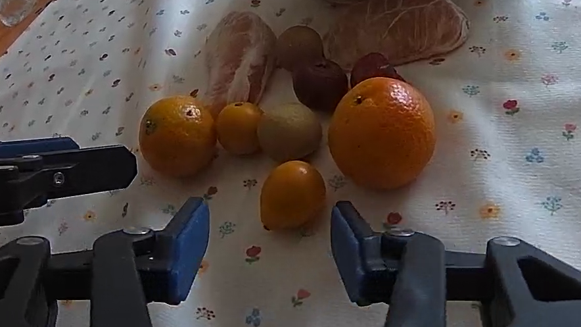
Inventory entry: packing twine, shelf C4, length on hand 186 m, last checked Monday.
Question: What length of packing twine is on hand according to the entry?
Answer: The entry lists 186 m of packing twine on hand.

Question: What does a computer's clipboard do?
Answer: It temporarily holds copied or cut data so that it can be pasted elsewhere.

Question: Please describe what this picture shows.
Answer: Dark gripper fingers with blue tips reach toward a group of orange, pale and dark red fruits, with peeled citrus pieces behind them, on a white cloth printed with small flowers.

Question: What does the kumquat at 293,194 measure across (cm)? Just the number.
Answer: 2.5

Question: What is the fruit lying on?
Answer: A floral-patterned cloth

